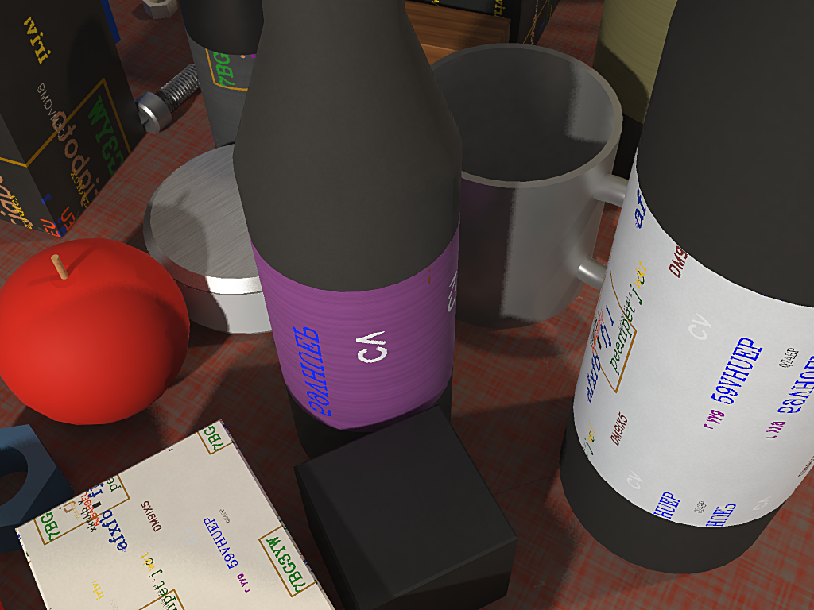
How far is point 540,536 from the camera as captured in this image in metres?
0.308

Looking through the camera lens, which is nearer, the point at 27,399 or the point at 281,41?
the point at 281,41

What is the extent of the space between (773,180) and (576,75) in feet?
0.626

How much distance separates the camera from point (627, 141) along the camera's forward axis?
15.38 inches

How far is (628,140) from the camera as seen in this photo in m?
0.390

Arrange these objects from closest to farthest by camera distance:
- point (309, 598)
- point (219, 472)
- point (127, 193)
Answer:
1. point (309, 598)
2. point (219, 472)
3. point (127, 193)

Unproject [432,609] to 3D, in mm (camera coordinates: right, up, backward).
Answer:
(8, -94, -269)

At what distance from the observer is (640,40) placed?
35.3 cm

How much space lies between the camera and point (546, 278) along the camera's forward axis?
341 millimetres

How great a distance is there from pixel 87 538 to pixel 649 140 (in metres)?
0.183

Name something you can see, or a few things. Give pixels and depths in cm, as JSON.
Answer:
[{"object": "cube", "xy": [408, 519], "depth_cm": 25.9}, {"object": "mug", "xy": [525, 140], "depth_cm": 38.0}]

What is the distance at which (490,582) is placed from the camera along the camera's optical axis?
0.276m

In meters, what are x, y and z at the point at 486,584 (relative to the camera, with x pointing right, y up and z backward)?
(0.025, -0.088, -0.275)

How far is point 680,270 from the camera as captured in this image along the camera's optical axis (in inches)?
7.66

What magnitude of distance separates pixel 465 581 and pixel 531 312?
0.127m

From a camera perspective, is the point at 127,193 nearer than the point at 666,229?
No

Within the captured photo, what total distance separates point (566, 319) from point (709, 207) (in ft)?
0.622

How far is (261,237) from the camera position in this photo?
0.227m
